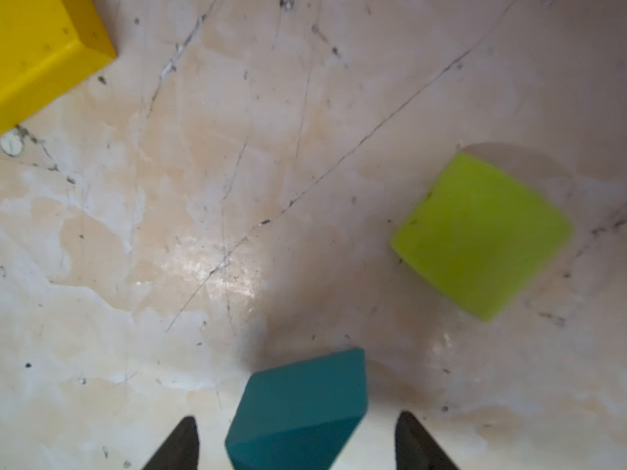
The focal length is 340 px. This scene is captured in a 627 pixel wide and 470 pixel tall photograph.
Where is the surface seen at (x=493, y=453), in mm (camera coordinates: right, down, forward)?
(61, 71, 117)

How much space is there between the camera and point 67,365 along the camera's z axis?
12.5 cm

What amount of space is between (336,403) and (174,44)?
108mm

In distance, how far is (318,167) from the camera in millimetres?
104

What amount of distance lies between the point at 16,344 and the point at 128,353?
1.95 inches

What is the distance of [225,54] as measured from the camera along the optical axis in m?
0.099

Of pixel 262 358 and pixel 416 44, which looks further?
pixel 262 358

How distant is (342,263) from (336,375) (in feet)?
0.107

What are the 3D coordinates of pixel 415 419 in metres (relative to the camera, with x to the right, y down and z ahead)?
(0.028, 0.048, 0.094)

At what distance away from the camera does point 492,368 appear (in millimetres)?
112

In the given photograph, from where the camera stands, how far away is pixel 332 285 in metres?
0.111

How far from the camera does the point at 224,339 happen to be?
0.117m

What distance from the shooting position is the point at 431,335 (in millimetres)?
112

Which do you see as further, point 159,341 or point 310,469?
point 159,341

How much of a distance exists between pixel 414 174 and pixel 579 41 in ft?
0.161

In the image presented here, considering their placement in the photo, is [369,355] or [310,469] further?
[369,355]

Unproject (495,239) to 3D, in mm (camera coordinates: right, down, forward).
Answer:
(47, 1, 91)

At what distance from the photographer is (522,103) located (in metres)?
0.097

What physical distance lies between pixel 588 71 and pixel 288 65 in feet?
0.259

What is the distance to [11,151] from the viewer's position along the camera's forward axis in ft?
0.361

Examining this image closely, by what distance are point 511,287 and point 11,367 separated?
185mm
